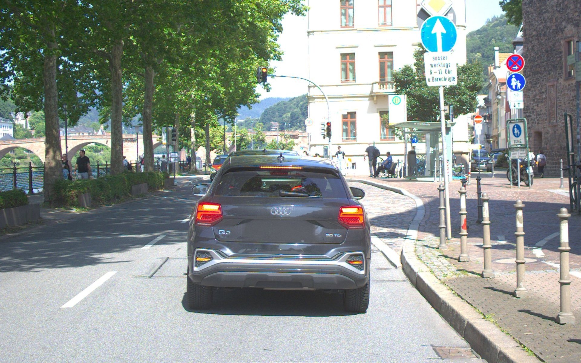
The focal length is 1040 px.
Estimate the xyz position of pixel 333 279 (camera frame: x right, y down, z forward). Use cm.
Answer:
(41, 92, 949)

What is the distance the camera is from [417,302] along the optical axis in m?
11.0

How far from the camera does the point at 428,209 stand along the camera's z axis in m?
25.1

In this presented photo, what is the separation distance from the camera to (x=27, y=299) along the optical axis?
441 inches

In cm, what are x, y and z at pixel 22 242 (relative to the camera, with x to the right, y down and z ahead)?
(-507, 123, 1974)

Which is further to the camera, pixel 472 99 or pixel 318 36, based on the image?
pixel 318 36

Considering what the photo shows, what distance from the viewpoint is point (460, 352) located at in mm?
8457

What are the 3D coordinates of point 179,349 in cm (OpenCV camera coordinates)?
(-87, 136, 823)

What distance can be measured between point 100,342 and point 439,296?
12.9 feet

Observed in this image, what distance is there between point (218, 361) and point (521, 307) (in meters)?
3.08

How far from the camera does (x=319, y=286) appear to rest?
950 cm

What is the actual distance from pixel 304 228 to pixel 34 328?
2610mm

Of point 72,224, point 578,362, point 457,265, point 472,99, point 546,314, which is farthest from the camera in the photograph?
point 472,99

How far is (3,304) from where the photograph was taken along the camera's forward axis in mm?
10944

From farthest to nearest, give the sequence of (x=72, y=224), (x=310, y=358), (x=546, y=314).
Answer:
(x=72, y=224) → (x=546, y=314) → (x=310, y=358)

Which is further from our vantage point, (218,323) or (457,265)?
(457,265)

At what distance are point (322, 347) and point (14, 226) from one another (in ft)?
51.1

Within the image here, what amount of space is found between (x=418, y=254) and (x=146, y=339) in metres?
6.26

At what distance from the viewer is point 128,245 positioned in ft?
56.7

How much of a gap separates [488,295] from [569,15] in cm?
4695

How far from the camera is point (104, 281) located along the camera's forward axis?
12.4m

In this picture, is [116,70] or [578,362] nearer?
[578,362]

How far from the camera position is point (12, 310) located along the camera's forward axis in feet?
34.3
